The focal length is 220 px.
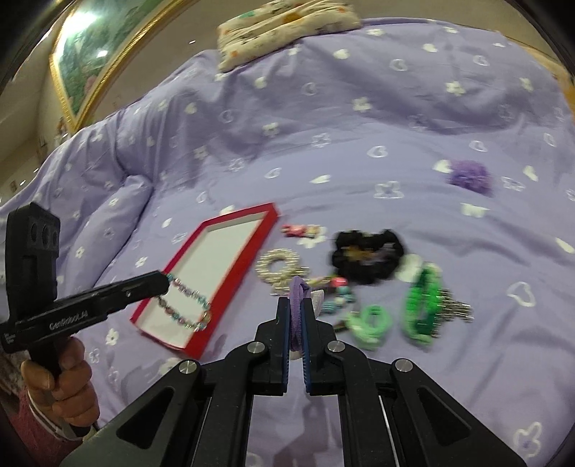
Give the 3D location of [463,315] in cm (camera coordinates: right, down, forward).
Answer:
(15.7, 6.3, 15.1)

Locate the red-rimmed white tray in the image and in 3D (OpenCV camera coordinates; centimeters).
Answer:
[172, 262], at (-25.0, 3.3, 41.5)

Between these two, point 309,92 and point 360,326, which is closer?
point 360,326

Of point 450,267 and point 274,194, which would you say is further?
point 274,194

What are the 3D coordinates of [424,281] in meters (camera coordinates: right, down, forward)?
(0.130, 0.035, 0.187)

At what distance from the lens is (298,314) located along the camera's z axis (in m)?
0.117

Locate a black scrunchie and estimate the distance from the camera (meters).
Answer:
(366, 255), 0.240 meters

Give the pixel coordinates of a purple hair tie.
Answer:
(298, 298)

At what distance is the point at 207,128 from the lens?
556 mm

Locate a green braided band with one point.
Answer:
(422,305)

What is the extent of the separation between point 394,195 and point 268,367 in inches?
12.46

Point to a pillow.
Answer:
[287, 25]

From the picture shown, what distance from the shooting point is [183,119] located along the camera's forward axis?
1.815 feet

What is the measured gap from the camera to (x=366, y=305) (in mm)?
209

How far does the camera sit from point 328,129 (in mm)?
487

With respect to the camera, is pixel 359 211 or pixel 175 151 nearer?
pixel 359 211

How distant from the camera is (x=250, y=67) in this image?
48.1cm

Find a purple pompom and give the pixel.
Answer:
[469,176]

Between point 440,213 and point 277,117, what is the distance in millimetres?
470

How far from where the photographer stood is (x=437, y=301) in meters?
0.164

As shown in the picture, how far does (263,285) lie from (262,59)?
2.065 feet

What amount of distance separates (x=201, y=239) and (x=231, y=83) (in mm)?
454

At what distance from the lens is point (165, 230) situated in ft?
1.897
